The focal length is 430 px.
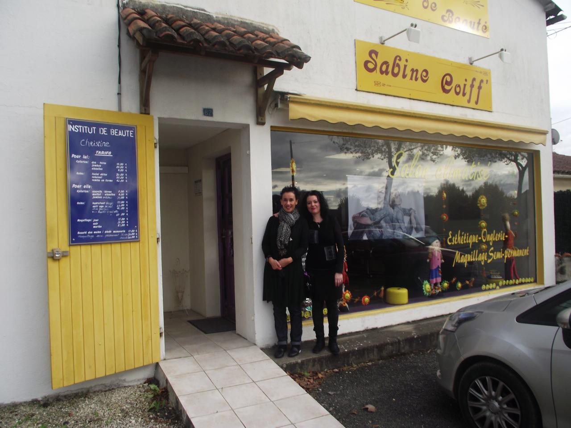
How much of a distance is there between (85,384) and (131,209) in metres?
1.75

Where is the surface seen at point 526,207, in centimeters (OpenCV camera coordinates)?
(477, -14, 844)

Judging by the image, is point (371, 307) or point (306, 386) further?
point (371, 307)

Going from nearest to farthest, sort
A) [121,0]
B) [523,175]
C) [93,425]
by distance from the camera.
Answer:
[93,425], [121,0], [523,175]

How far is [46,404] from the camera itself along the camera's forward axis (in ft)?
12.8

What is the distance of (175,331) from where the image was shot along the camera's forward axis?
5.72 metres

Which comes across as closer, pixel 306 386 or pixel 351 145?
pixel 306 386

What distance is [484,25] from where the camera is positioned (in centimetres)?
765

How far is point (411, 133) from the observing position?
6730 millimetres

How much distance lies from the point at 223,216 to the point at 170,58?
2453 millimetres

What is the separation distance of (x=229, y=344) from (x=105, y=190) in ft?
7.62

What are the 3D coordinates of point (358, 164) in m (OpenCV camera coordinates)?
(1.09, -0.73, 6.33)

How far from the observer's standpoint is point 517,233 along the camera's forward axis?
8.24 meters

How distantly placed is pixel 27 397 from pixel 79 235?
156 cm

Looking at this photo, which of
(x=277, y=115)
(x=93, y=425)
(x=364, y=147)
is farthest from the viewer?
(x=364, y=147)

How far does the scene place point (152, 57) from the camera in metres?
4.05

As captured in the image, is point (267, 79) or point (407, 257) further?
point (407, 257)

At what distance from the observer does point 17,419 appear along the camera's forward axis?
12.0 feet

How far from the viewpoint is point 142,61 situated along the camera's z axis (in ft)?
14.6

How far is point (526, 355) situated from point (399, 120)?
3.72 m

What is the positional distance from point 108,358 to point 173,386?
0.71 m

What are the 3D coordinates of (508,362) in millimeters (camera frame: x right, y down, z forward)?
(1677, 1118, 3195)

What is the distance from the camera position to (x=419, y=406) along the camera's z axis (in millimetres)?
4129
